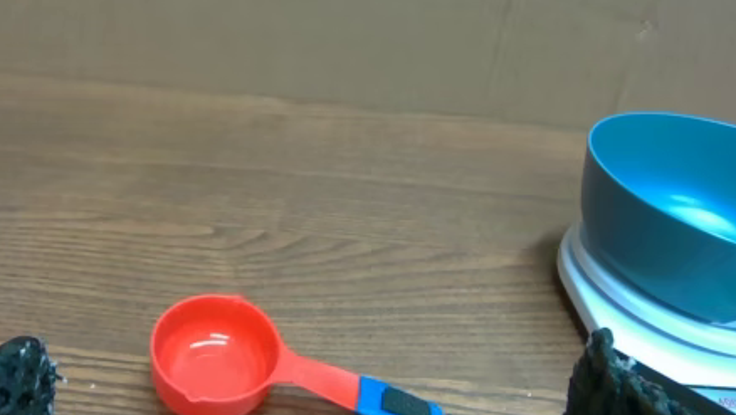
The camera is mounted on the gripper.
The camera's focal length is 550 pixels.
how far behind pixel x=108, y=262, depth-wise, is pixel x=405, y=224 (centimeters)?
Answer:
8.3
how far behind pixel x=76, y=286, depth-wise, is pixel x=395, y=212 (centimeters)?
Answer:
11.6
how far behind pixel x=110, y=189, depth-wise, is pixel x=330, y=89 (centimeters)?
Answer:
19.0
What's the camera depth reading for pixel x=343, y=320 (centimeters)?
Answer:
33.6
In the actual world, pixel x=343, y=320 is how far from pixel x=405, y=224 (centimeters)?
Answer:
11.7
